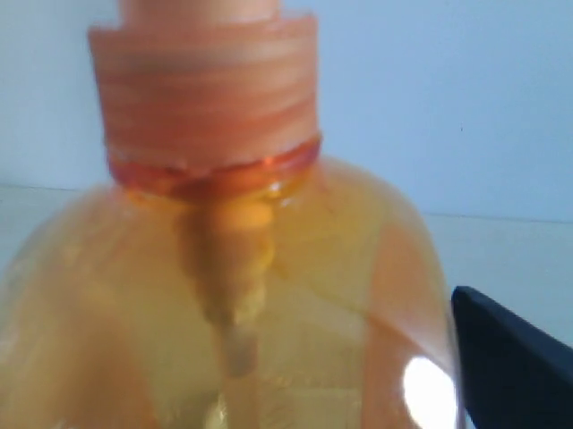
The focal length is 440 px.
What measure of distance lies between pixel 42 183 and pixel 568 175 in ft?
2.08

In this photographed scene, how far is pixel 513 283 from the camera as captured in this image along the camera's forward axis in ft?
1.36

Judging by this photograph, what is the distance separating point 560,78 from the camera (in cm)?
44.0

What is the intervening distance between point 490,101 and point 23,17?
50.1 centimetres

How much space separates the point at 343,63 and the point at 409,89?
7.5cm

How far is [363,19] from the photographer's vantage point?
43.6 centimetres

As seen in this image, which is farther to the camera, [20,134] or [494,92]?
[20,134]

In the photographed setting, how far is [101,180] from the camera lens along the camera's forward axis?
22.37 inches

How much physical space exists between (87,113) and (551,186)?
1.759ft

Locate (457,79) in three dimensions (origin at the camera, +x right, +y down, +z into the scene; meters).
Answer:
(0.175, -0.119, 0.454)

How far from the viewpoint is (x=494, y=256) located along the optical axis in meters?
0.46

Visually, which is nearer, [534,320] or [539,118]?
[534,320]

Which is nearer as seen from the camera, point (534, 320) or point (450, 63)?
point (534, 320)

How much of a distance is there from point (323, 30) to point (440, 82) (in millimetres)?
131

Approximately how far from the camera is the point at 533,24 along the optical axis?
42.0 cm

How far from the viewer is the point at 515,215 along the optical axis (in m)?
0.52

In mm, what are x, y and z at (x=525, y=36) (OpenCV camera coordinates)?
(230, -153, 426)

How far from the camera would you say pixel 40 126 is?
54.0 centimetres

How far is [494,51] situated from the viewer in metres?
0.44

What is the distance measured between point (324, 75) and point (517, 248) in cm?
27.4

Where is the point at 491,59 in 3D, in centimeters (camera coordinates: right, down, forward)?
(20.4, -13.5, 44.0)

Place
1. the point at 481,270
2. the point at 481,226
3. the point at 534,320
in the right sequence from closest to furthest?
the point at 534,320
the point at 481,270
the point at 481,226

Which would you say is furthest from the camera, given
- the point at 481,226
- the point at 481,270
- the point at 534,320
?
the point at 481,226
